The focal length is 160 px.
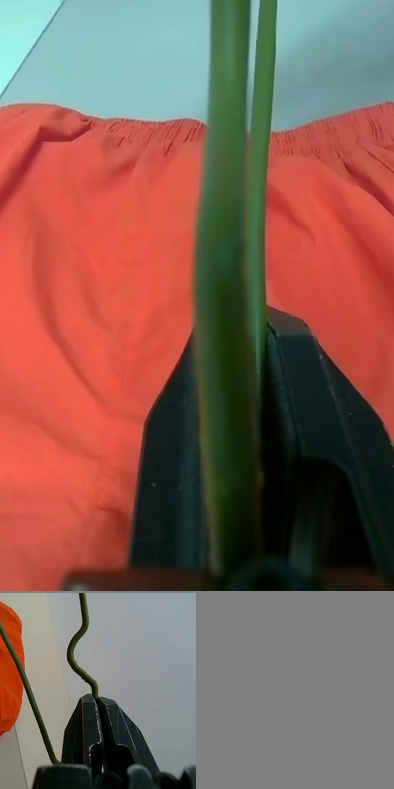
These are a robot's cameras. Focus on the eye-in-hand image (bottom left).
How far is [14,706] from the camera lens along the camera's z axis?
0.877 ft

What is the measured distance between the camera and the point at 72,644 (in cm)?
9.5

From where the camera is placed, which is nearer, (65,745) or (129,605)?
(65,745)

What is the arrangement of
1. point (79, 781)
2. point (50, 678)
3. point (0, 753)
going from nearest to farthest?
point (79, 781), point (0, 753), point (50, 678)

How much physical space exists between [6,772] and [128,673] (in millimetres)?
466

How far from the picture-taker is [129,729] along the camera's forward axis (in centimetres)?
6.7

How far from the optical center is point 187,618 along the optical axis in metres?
0.554

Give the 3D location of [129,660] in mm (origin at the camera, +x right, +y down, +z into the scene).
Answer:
(112, -110, 585)

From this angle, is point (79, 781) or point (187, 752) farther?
point (187, 752)

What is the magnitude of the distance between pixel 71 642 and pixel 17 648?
0.292m

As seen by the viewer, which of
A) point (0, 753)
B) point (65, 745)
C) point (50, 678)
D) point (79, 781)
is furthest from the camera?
point (50, 678)

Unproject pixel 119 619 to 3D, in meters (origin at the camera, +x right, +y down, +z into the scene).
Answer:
(0.077, -0.260, 0.590)

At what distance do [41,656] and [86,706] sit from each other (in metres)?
0.446

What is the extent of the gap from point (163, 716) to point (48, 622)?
0.530 metres

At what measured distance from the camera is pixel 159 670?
56.8 cm

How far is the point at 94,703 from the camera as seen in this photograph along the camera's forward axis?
0.252 ft

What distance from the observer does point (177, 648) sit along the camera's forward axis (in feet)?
1.838

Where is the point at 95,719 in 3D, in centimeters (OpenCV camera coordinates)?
(-0.1, 1.2, 6.8)

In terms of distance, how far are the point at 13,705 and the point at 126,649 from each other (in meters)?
0.441

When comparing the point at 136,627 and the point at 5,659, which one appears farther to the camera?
the point at 136,627

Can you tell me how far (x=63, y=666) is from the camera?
0.600 meters

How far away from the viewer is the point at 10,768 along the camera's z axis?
258 millimetres

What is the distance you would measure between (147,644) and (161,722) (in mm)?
273
